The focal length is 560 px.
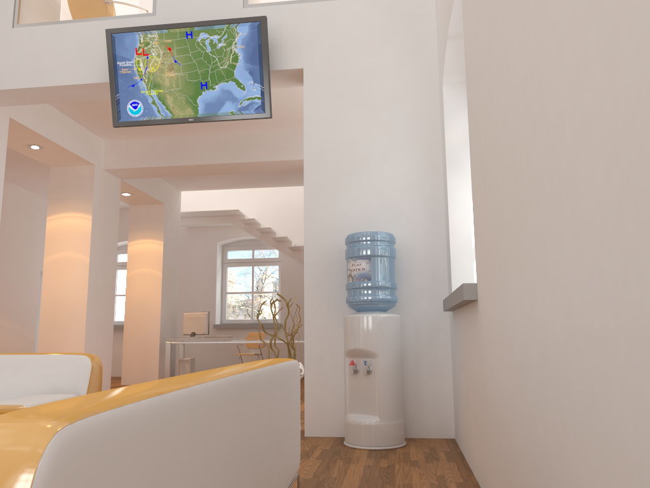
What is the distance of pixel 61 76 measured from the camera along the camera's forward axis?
506 cm

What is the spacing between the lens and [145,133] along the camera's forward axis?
738 cm

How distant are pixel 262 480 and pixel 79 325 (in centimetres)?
607

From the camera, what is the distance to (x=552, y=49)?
132 cm

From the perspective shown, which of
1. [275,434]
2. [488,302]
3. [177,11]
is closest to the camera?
[275,434]

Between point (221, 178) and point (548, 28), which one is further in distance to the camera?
point (221, 178)

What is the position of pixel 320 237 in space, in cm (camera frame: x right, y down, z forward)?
(-4, -5, 451)

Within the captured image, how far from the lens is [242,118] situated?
15.4 ft

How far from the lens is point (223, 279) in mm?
11540

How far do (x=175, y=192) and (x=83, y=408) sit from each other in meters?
9.61

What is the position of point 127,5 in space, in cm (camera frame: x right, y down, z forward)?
(-179, -217, 511)

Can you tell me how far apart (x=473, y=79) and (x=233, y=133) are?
516 centimetres

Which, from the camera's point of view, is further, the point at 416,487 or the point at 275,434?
the point at 416,487

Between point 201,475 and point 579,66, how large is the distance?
1132 mm

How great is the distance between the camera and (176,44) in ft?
15.4

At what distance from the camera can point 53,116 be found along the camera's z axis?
6503mm

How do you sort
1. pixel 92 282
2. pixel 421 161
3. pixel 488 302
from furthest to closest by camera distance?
pixel 92 282 > pixel 421 161 > pixel 488 302

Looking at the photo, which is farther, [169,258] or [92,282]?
[169,258]

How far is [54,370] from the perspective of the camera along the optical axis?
3.45 meters

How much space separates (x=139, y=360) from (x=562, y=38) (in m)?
9.00

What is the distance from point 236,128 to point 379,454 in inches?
190

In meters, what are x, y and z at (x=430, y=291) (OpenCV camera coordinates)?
(0.81, 0.37, 4.33)

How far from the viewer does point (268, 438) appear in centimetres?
183
